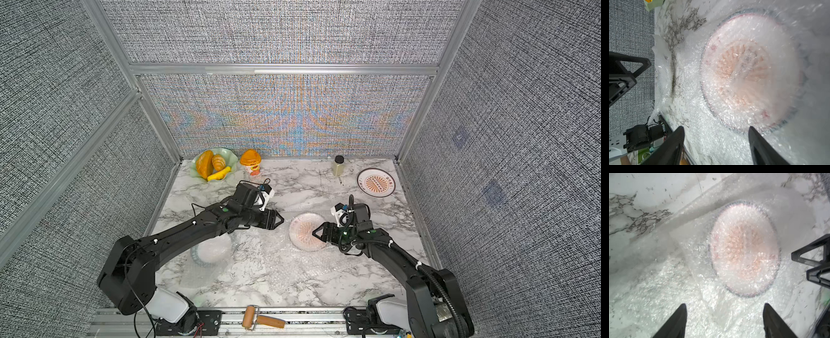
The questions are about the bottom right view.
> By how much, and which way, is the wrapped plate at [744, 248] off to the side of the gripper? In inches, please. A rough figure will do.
right: 2 in
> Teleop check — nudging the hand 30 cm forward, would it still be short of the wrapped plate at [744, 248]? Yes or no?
no
